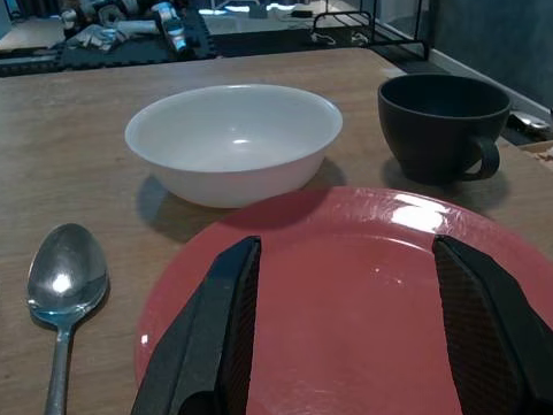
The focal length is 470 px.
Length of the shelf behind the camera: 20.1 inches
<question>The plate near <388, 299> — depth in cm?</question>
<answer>Roughly 26.6 centimeters.</answer>
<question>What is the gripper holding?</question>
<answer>Nothing; its jaws are open.</answer>
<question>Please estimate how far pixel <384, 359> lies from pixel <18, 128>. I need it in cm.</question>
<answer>Around 46.0 centimeters, point to point.</answer>
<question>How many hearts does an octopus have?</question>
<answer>An octopus has three hearts.</answer>
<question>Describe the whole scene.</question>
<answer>A wooden table is set with a red-pink plate, a white bowl, a dark cup and a silver spoon. Two black gripper jaws reach in over the plate from the bottom of the view. Behind the table are some equipment, dark mats and a black metal frame.</answer>
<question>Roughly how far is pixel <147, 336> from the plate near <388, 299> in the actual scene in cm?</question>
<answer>Straight line: 13.0 centimeters.</answer>
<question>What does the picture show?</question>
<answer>A robot gripper is over a reddish plate on a wooden table, with a white bowl, a dark cup and a metal spoon nearby.</answer>
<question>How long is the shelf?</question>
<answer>20.1 inches</answer>
